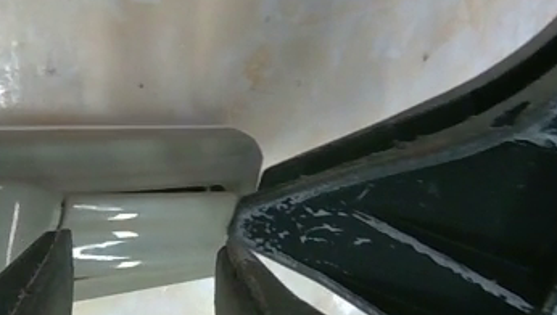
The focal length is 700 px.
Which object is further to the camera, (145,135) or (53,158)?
(145,135)

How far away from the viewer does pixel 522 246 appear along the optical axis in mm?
175

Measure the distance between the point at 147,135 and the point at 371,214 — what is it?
62 millimetres

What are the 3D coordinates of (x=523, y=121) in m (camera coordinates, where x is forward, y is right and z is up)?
(0.159, 0.050, 0.008)

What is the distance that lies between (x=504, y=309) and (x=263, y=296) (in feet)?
0.294

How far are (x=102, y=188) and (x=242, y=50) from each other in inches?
2.89

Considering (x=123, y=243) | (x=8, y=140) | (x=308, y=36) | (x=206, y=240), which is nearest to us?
(x=8, y=140)

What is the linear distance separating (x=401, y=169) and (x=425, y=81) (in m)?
0.138

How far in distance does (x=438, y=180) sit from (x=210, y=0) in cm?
8.4

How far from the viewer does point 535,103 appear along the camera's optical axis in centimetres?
16.0

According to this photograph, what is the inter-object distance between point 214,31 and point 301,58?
43 millimetres

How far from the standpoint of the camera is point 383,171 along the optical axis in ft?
0.589

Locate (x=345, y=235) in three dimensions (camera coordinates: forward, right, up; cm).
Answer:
(18.9, 1.6, -2.0)

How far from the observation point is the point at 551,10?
1.199 ft

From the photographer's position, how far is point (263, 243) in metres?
0.199

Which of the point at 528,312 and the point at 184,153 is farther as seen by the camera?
the point at 184,153

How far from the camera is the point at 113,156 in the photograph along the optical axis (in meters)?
0.179

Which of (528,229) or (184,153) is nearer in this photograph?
(528,229)

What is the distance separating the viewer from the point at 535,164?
0.167m

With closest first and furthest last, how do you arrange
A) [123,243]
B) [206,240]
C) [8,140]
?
[8,140]
[123,243]
[206,240]

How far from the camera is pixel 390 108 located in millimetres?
295

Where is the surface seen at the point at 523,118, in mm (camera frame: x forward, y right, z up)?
(160, 51, 8)

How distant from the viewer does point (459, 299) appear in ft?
0.599
